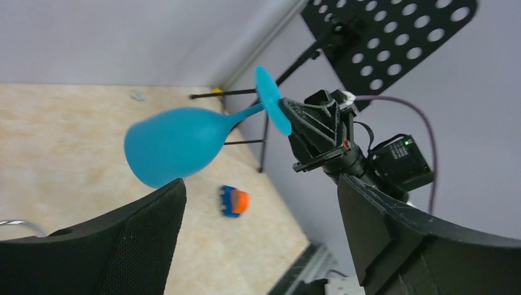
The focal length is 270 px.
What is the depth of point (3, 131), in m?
0.501
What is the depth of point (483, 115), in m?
0.673
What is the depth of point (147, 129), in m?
0.286
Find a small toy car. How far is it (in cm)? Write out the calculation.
Position in the image: (234, 196)
Endpoints: (234, 187), (234, 217)
Span in pixels = 217 - 187 = 30 px
Real span ≈ 8.3 cm
Distance from the camera = focal length * real span / span in pixels = 270 * 8.3 / 30 = 74.7 cm
